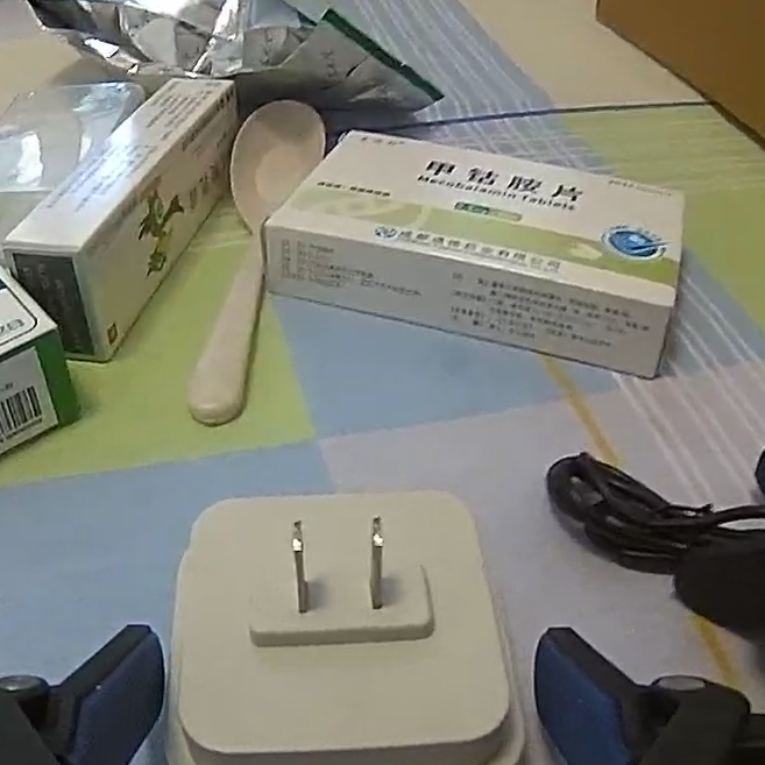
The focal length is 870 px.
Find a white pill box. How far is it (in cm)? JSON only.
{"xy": [475, 261], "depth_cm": 23.3}
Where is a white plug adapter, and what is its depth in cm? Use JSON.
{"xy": [339, 678], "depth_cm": 13.3}
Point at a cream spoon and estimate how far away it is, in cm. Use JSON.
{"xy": [228, 349], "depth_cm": 23.8}
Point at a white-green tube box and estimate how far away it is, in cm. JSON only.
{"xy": [118, 220], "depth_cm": 23.3}
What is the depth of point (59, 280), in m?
0.222
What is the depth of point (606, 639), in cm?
17.7
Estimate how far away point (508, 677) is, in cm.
13.4
